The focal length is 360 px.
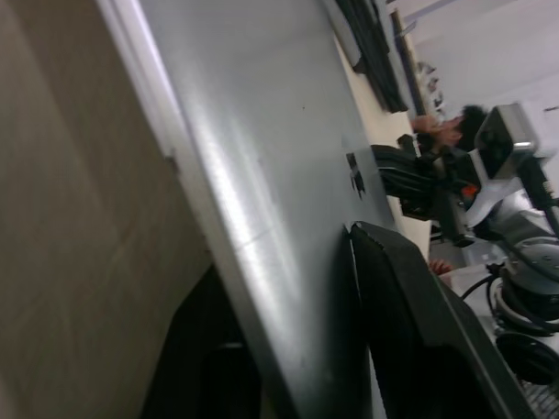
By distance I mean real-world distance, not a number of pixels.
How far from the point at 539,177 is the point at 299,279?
0.23 m

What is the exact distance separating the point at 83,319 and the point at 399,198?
10.64 inches

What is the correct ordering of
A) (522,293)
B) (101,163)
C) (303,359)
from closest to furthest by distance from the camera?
1. (303,359)
2. (101,163)
3. (522,293)

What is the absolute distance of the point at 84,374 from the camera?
7.2 cm

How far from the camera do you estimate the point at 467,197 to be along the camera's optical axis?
0.857 feet

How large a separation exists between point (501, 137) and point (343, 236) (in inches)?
7.80

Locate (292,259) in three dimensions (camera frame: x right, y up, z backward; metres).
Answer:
(0.002, -0.009, -0.065)

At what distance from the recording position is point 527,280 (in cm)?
34.8

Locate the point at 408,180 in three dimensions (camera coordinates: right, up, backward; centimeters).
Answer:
(9.9, 2.3, -27.9)

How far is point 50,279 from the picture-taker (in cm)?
7.2

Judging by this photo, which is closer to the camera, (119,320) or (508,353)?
(119,320)

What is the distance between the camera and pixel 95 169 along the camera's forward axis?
0.08 m

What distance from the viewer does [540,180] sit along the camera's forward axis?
0.23m

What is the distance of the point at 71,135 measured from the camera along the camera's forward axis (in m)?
0.08

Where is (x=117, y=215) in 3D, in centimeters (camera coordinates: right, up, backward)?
(-3.8, -0.1, -8.4)

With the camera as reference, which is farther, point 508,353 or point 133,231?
point 508,353

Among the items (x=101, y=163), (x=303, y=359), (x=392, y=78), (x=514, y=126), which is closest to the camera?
(x=303, y=359)

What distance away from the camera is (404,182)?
0.28m

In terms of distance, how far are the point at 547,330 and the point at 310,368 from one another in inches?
16.37

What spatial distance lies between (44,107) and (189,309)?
55 mm

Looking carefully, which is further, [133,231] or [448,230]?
[448,230]

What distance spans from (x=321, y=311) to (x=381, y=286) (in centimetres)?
1.2

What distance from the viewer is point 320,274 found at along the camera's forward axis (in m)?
0.07
